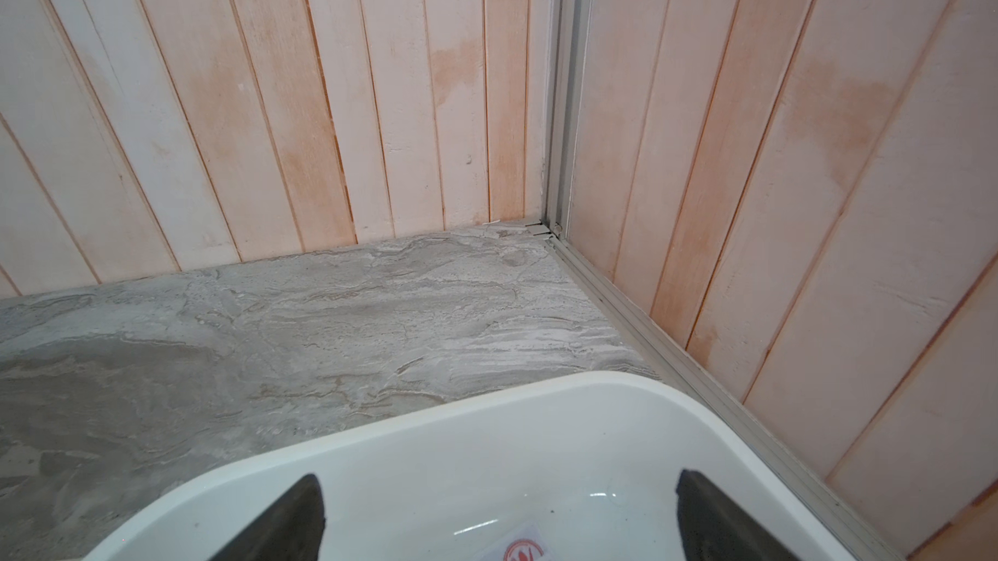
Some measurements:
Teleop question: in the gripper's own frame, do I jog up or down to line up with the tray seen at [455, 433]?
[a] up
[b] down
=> b
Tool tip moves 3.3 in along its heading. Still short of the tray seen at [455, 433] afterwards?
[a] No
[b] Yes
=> a
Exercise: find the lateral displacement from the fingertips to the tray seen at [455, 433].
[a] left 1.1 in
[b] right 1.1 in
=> a
